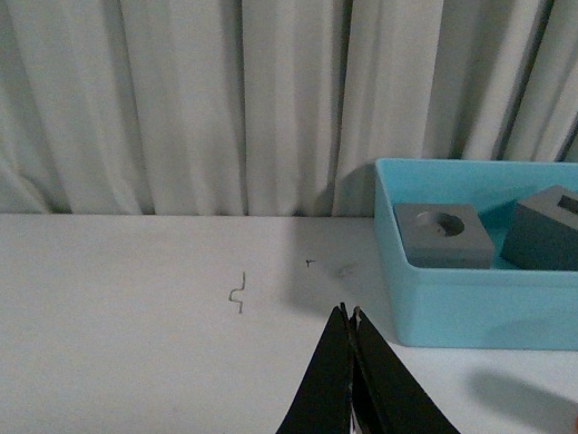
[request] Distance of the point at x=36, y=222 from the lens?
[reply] 63.1 cm
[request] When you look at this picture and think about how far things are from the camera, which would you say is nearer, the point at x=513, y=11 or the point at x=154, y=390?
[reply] The point at x=154, y=390
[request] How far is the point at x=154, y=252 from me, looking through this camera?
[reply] 57.2 cm
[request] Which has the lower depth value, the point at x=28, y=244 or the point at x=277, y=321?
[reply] The point at x=277, y=321
